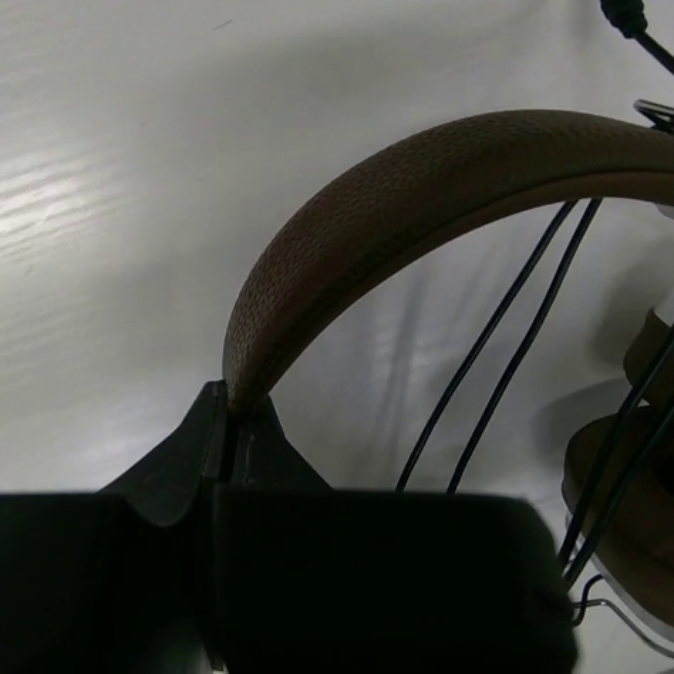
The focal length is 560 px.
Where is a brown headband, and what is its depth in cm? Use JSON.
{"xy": [462, 175], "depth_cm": 10.0}
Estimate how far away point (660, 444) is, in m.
0.169
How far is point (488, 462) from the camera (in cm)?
21.4
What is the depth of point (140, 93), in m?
0.157
